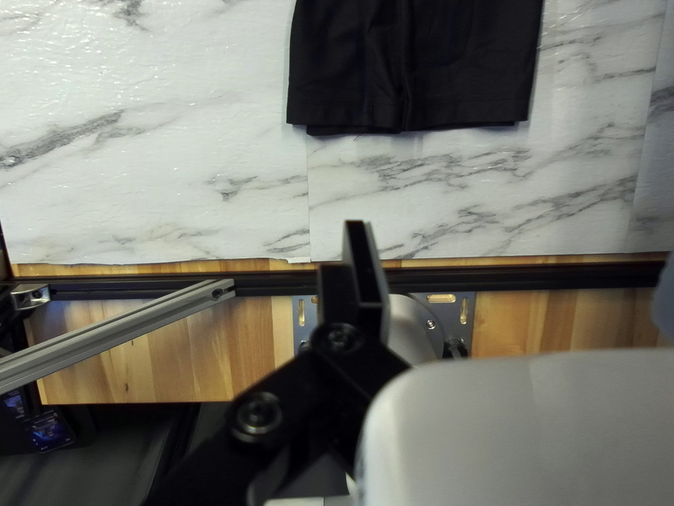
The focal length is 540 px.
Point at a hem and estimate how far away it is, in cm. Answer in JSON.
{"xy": [411, 122], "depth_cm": 47.5}
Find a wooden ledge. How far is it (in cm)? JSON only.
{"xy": [154, 347], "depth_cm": 58.7}
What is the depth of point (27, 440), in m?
0.876
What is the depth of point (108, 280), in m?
0.553
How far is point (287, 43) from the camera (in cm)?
47.3
